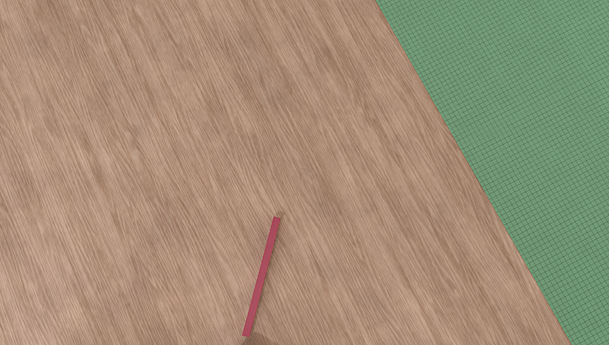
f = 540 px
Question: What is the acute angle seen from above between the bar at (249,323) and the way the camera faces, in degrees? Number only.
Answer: 14

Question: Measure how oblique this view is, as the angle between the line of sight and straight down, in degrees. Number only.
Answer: 11

